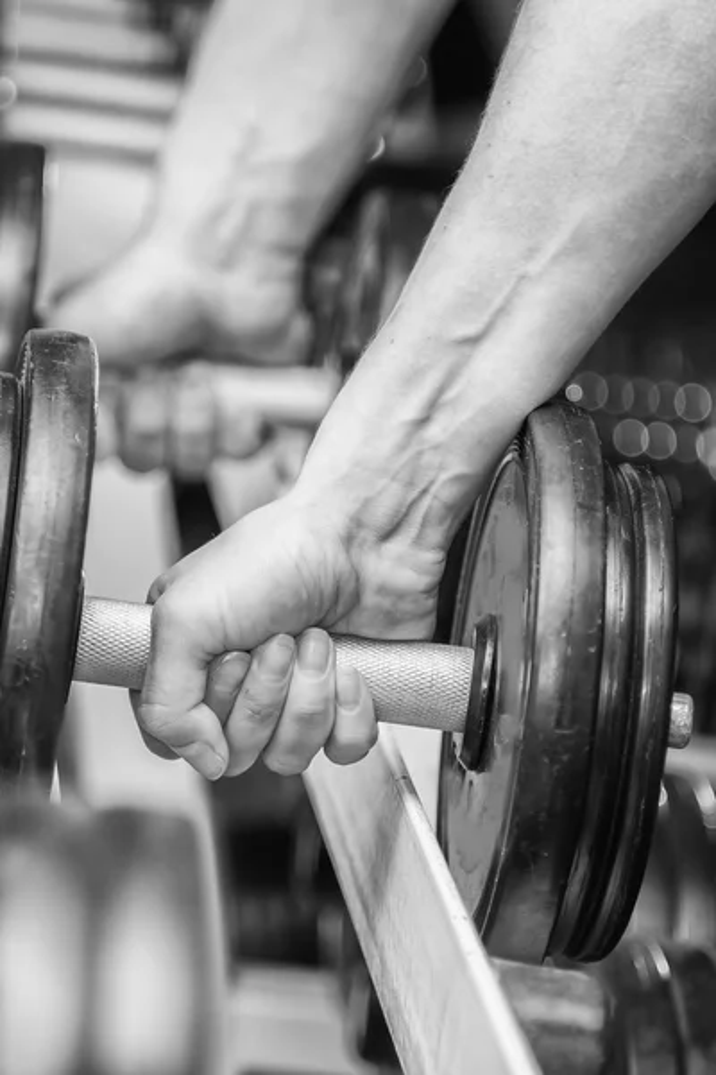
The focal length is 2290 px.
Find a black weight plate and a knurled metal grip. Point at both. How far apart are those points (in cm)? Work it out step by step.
Black weight plate: pixel (530, 681), depth ≈ 75.0 cm
Knurled metal grip: pixel (378, 662), depth ≈ 82.2 cm
Difference across the image ≈ 4.9 cm
Depth difference = 82.2 - 75.0 = 7.2 cm
Total distance = sqrt(difference across the image^2 + depth difference^2) = sqrt(4.9^2 + 7.2^2) = 8.7 cm
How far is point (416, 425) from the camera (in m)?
0.849
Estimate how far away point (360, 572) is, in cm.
85.5
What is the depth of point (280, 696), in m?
0.812
